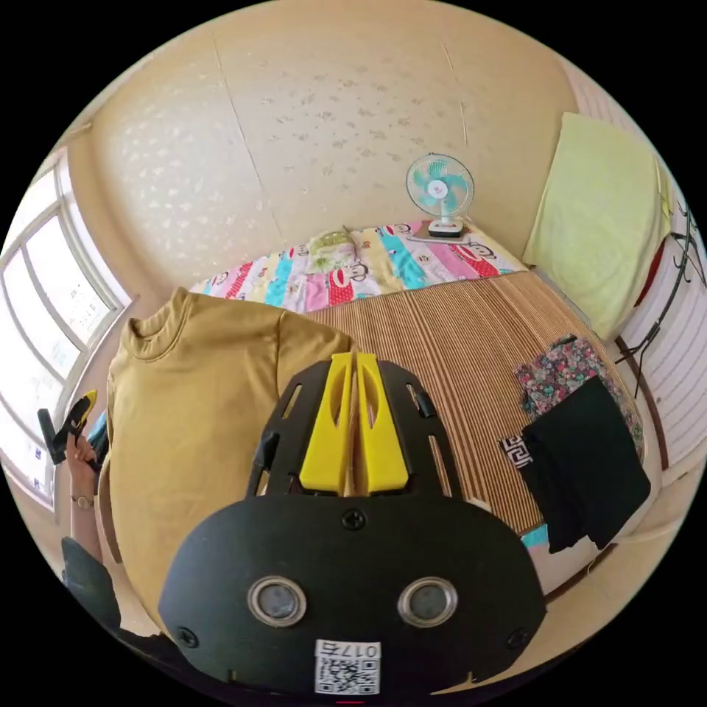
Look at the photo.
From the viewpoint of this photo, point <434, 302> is 30.5 in away.
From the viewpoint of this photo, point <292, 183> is 40.9 in away.
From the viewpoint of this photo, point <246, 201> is 42.4 in away.
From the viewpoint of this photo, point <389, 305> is 32.1 in away.
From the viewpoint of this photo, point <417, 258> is 39.6 in away.
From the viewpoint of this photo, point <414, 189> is 38.5 in away.
